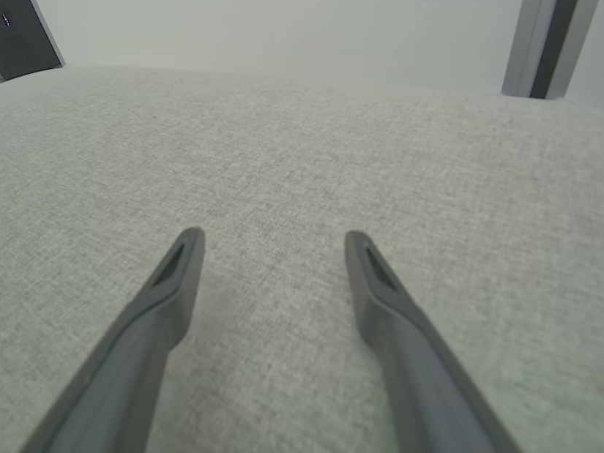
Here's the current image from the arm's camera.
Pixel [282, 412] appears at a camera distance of 3 in.
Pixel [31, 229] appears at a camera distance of 6 in.
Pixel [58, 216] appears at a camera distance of 6 in.
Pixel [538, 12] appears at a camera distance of 16 in.
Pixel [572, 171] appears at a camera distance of 6 in.
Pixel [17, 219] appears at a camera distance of 6 in.
